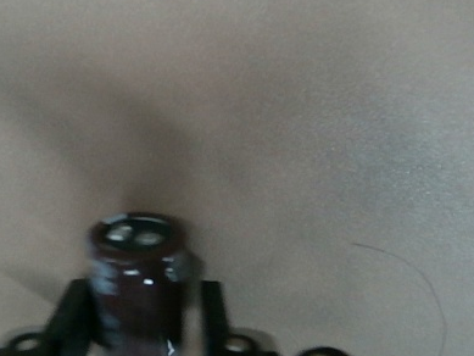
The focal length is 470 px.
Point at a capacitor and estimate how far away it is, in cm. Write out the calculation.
Position in the image: (139, 259)
Endpoints: (99, 320), (182, 320)
Apparent span = 182 - 99 = 83 px
Physical span ~ 2.6 cm
Depth = focal length * physical span / apparent span = 470 * 2.6 / 83 = 14.7 cm
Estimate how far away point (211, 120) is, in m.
0.145
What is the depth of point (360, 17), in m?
0.136
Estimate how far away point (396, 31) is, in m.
0.137
